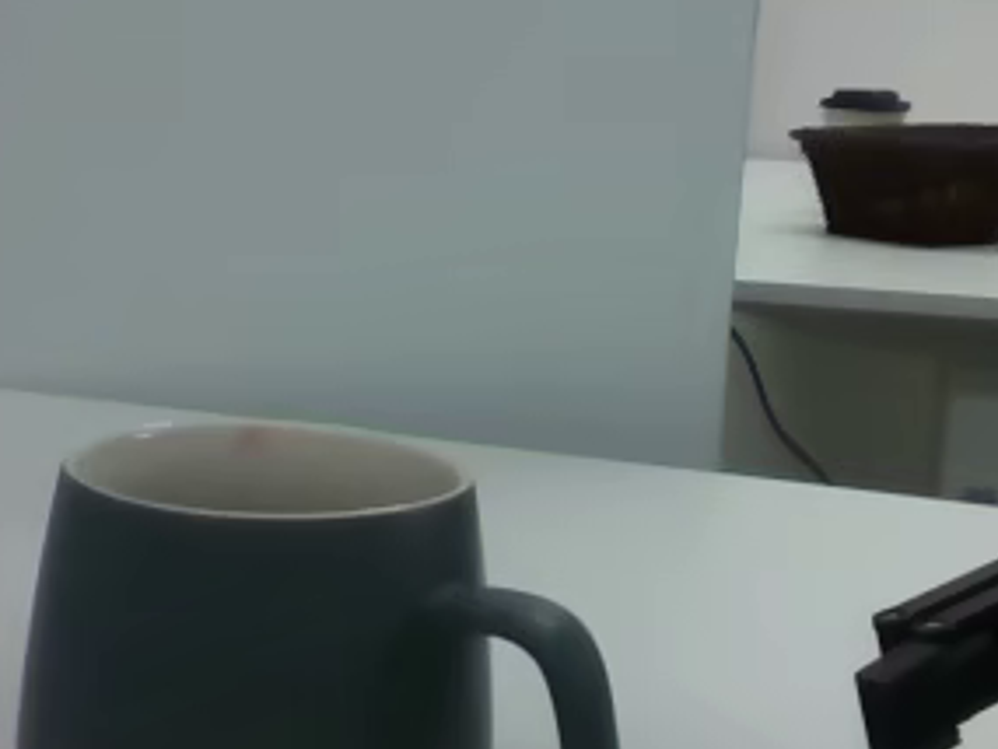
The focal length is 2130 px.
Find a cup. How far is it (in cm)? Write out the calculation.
Position in the image: (257, 719)
Opposite edges: (26, 700), (611, 700)
Apparent size = 611 - 26 = 585 px
Actual size ≈ 11.3 cm
Depth = focal length * actual size / apparent size = 2130 * 11.3 / 585 = 41.1 cm
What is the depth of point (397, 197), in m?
0.834
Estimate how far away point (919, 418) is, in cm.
216.4
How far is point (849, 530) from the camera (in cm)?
73.8
